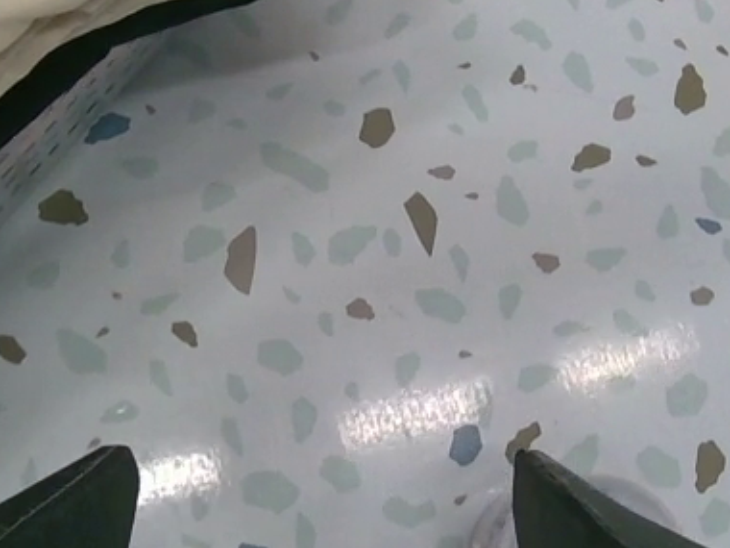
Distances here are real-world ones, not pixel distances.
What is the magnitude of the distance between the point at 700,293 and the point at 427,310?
114 mm

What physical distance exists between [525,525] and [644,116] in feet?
0.81

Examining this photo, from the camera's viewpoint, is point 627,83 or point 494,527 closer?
point 494,527

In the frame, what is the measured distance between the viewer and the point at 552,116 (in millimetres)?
328

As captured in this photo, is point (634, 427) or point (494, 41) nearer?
point (634, 427)

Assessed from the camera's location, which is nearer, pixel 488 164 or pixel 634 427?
pixel 634 427

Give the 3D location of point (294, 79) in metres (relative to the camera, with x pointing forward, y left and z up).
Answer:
(0.324, 0.030, 0.081)

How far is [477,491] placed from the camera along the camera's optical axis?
0.28 metres

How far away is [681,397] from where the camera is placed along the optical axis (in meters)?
0.29

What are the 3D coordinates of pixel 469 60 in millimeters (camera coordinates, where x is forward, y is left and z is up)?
(334, -45, 92)

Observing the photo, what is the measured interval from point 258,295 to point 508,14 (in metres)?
0.17

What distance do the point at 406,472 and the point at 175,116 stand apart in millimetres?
172

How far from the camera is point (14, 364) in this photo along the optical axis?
0.28 m

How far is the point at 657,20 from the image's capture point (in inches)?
13.71

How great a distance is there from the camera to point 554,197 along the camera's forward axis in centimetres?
31.6

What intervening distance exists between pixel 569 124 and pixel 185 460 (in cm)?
21.1

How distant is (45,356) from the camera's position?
279 millimetres

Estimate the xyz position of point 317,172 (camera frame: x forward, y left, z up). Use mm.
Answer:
(312, 19, 41)

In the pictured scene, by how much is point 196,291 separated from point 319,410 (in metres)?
0.07

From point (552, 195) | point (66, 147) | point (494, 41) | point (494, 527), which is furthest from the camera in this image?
point (494, 41)

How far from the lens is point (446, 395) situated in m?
0.29

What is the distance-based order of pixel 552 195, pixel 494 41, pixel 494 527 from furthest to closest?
pixel 494 41 → pixel 552 195 → pixel 494 527

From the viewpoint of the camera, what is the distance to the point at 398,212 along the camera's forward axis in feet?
1.01
